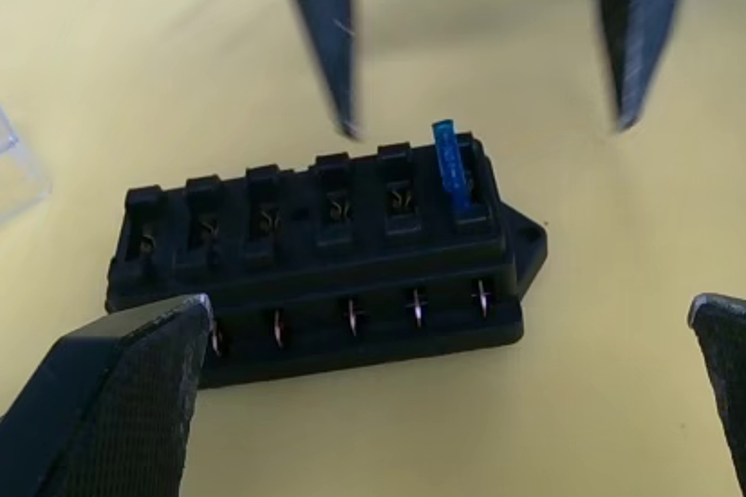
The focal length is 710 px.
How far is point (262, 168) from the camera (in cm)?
17.1
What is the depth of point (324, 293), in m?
0.154
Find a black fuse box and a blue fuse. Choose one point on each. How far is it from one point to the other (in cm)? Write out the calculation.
Black fuse box: pixel (335, 264), depth ≈ 15.1 cm
Blue fuse: pixel (454, 181), depth ≈ 15.3 cm
Gap across the image ≈ 3.1 cm
Depth gap = 15.3 - 15.1 = 0.2 cm
Total distance = sqrt(gap across the image^2 + depth gap^2) = sqrt(3.1^2 + 0.2^2) = 3.1 cm
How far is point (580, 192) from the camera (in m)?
0.188
